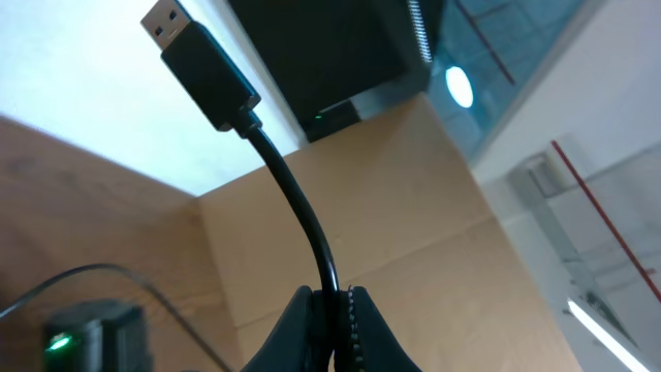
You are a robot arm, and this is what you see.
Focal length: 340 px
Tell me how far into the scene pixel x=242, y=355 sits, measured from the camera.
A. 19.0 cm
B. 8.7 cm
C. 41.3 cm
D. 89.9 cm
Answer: D
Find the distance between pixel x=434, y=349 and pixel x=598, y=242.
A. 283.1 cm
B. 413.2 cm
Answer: A
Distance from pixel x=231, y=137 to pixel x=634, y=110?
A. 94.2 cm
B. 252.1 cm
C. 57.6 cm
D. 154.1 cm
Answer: B
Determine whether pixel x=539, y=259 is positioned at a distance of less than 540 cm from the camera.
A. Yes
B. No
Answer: A
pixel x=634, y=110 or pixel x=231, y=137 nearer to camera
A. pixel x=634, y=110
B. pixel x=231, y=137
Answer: B
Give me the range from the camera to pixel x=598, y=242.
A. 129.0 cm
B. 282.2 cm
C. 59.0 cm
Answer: B
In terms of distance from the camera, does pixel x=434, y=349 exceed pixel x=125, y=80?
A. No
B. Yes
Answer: B
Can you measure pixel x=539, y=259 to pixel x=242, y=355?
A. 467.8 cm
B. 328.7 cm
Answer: B
